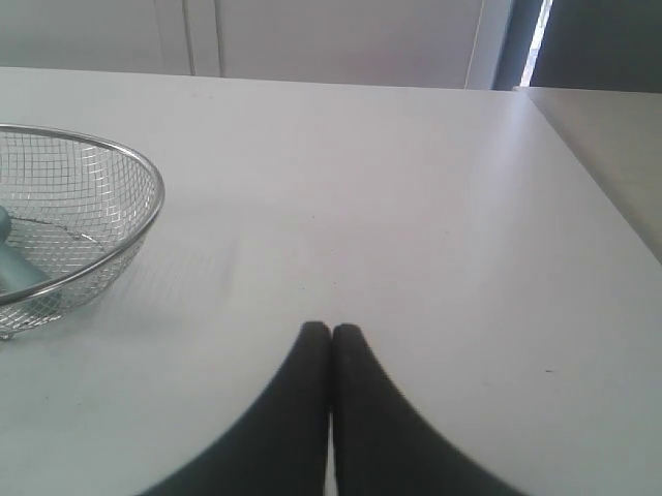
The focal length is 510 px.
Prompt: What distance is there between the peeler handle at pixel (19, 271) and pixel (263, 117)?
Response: About 325 mm

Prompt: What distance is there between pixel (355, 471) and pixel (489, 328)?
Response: About 293 mm

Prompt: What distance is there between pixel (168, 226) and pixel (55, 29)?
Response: About 762 mm

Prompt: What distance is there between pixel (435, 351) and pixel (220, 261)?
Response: About 170 mm

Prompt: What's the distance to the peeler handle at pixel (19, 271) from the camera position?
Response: About 357 mm

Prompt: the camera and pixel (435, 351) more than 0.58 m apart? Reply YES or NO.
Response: NO

